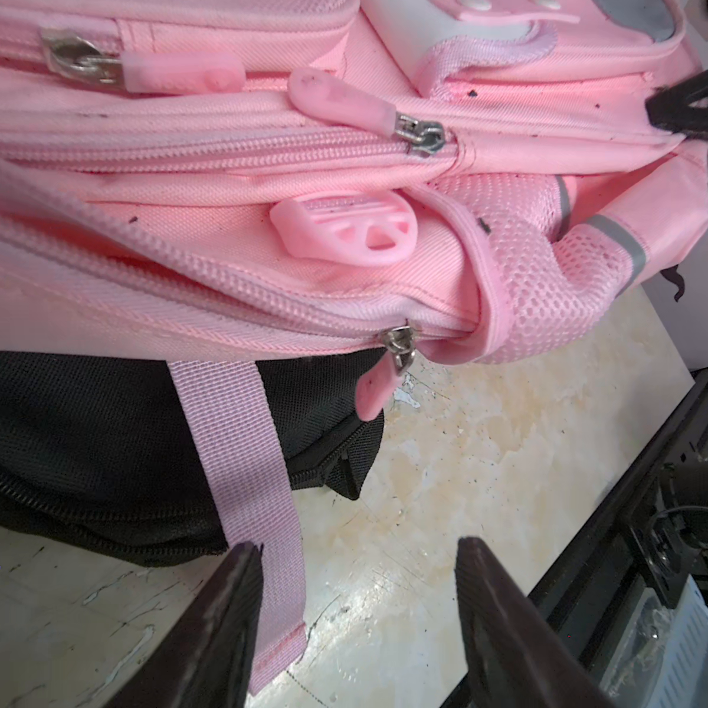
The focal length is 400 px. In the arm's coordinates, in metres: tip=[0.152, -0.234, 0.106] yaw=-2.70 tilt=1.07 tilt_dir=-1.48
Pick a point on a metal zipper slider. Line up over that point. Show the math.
Metal zipper slider: at (179, 72)
Where the gripper would land: (274, 568)
Error right in the picture ≈ -0.064 m
Error up in the picture ≈ 0.098 m
Picture right, in the arm's axes = (cos(yaw), sin(yaw)) = (cos(-2.70), sin(-2.70)) = (-0.904, -0.427)
Picture up, in the arm's axes = (-sin(yaw), cos(yaw)) = (0.427, -0.904)
Move = error right * picture right + error up * picture up = -0.064 * (-0.904, -0.427) + 0.098 * (0.427, -0.904) = (0.100, -0.061) m
Target = tip + move = (0.152, -0.234) + (0.100, -0.061) = (0.252, -0.295) m
Length of the move = sqrt(0.100^2 + (-0.061)^2) = 0.117 m
Lined up to begin with (within 0.02 m)? 0.117 >= 0.02, so no
